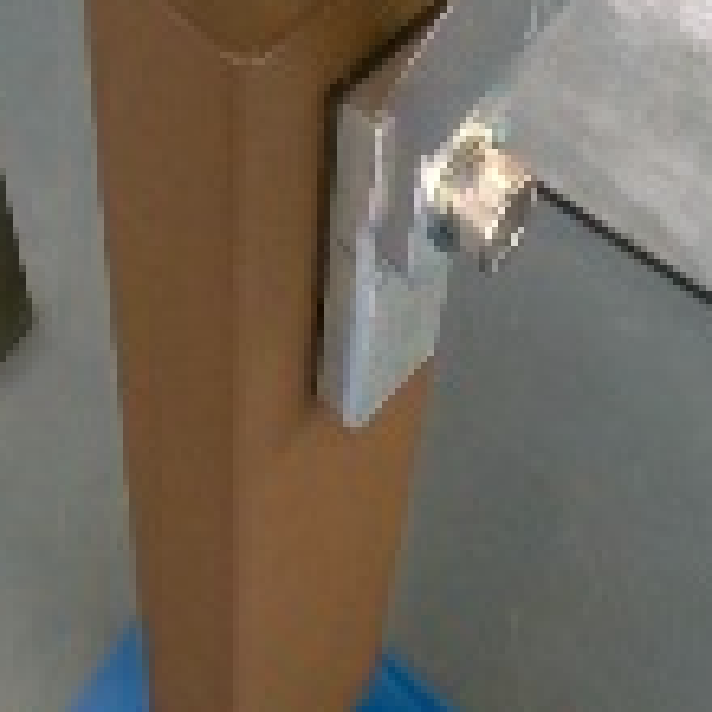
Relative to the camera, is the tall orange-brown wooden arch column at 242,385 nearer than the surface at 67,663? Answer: yes
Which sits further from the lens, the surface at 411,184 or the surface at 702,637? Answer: the surface at 702,637
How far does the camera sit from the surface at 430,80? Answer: 0.117 m
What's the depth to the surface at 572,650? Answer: 0.348 m
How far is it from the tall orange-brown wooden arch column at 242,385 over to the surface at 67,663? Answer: 0.222 m
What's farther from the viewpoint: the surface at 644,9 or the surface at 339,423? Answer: the surface at 644,9
